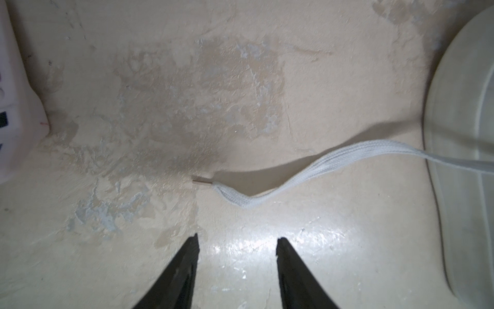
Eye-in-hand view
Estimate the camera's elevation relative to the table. The camera is at 15.3 cm.
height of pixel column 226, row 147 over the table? Its height is 0.0 cm.
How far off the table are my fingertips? I'd estimate 6.3 cm.
